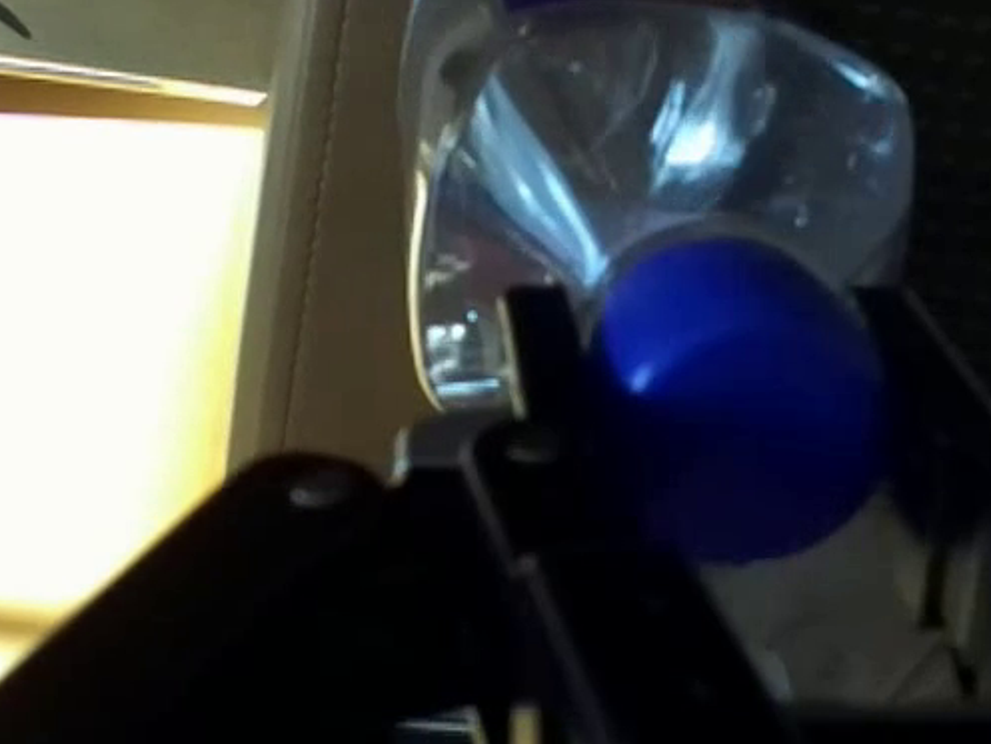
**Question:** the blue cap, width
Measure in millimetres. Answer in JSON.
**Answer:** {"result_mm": 28}

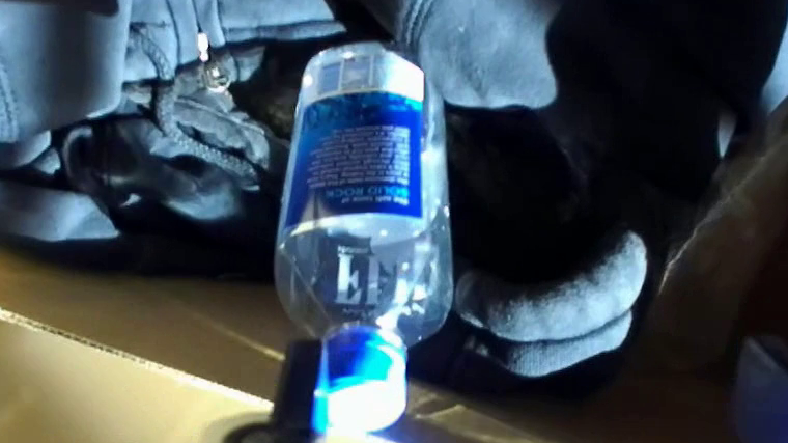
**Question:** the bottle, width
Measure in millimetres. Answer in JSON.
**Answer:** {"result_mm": 62}

